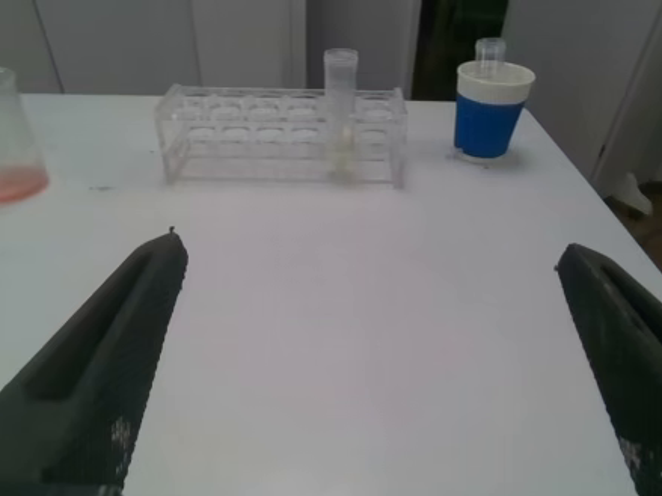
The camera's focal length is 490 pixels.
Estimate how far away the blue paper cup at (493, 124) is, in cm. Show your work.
True size ≈ 8.8 cm
Edges: (492, 159), (495, 78)
Size in pixels = √((495 - 492)² + (159 - 78)²) = 81 px
Distance = focal length · true size / size in pixels = 490 · 8.8 / 81 = 53.2 cm
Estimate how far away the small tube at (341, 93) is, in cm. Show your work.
True size ≈ 11.6 cm
Edges: (341, 48), (341, 174)
Size in pixels = 174 - 48 = 126 px
Distance = focal length · true size / size in pixels = 490 · 11.6 / 126 = 45.1 cm
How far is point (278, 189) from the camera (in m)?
0.484
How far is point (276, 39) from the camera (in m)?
1.074
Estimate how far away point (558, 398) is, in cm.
29.8
